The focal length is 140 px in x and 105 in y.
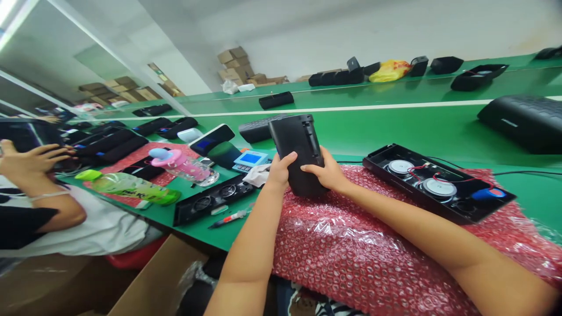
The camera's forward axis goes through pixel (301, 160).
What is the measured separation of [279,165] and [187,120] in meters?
1.034

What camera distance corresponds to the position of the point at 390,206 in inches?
8.96

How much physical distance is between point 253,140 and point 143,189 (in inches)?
15.33

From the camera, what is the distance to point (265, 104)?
915 mm

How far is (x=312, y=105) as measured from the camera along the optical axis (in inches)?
50.07

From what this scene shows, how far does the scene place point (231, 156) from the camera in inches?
18.82

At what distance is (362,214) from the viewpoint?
0.302 m

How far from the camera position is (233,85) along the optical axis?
1454 mm

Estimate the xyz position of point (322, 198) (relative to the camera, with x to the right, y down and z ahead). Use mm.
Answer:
(52, 127, 347)

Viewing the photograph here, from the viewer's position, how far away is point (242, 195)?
400 mm

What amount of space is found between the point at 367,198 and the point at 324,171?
9.7 centimetres

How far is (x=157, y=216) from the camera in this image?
0.436m

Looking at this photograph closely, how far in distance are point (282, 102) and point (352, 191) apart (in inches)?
36.05

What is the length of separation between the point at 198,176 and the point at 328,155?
0.408 meters

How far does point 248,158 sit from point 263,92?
1364mm

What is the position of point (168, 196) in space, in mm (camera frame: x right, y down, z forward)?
(-423, 155, 437)

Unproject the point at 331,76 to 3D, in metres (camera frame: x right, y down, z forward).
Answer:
(0.222, -0.833, 1.043)

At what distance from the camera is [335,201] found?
1.094 ft
